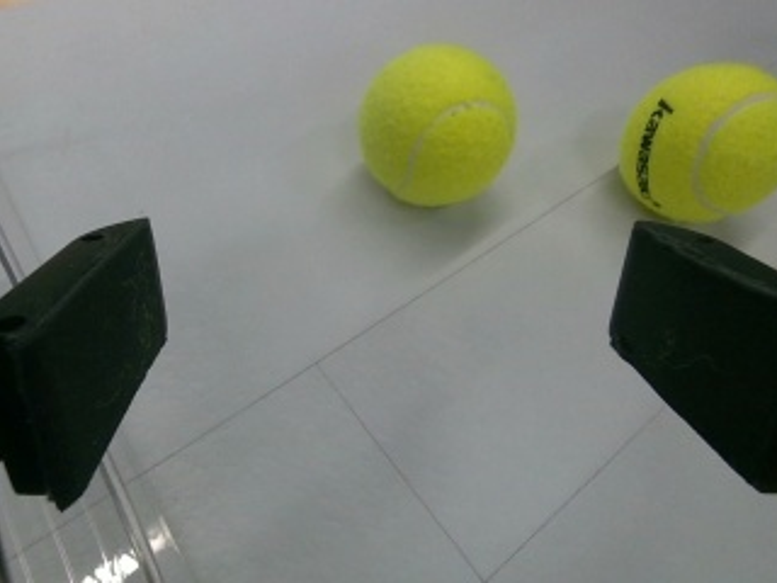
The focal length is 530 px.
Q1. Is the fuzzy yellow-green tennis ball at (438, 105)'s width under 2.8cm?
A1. no

